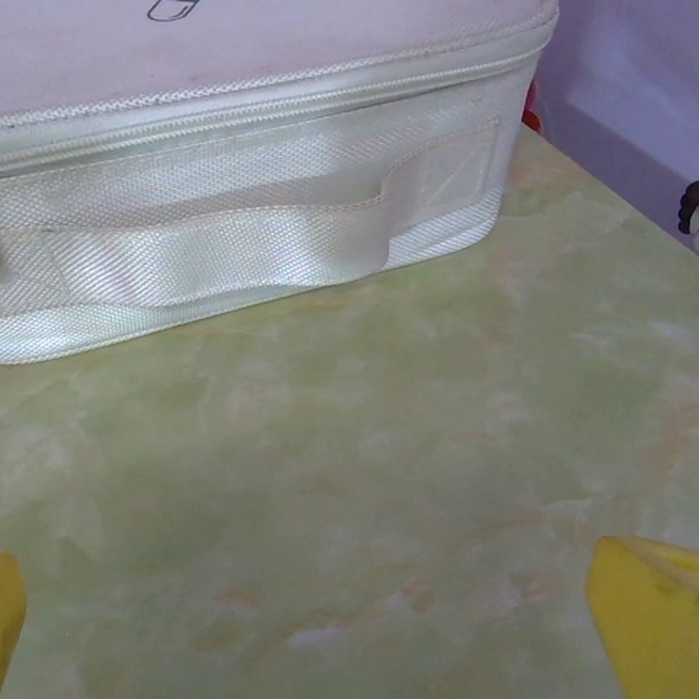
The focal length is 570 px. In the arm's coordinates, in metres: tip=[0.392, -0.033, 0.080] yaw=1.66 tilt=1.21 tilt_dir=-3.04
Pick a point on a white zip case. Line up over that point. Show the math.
White zip case: pixel (92, 174)
Going straight down, the gripper lands at: (316, 686)
Offset right in the image ≈ -0.060 m
Offset up in the image ≈ 0.117 m
Image right, in the arm's axes = (cos(yaw), sin(yaw)) = (cos(1.66), sin(1.66)) = (-0.089, 0.996)
Image up, in the arm's axes = (-sin(yaw), cos(yaw)) = (-0.996, -0.089)
Move = offset right × image right + offset up × image up = -0.060 × (-0.089, 0.996) + 0.117 × (-0.996, -0.089) = (-0.111, -0.070) m
Goal = tip + move = (0.392, -0.033) + (-0.111, -0.070) = (0.281, -0.103) m
Distance to move = √((-0.111)² + (-0.070)²) = 0.131 m
Lined up to begin with (within 0.02 m)? 0.131 ≥ 0.02, so no
